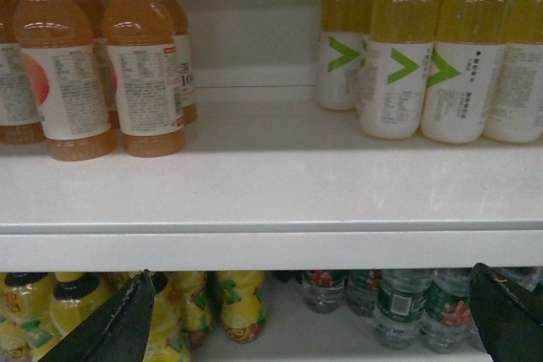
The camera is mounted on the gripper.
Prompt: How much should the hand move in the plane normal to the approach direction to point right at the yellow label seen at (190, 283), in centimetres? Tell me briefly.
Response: Move the gripper 11.0 centimetres left and 26.4 centimetres down.

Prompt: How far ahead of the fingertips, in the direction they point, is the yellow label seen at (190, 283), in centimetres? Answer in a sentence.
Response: Depth-wise, along the approach, the yellow label seen at (190, 283) lies in front of the fingers by 29.1 centimetres.

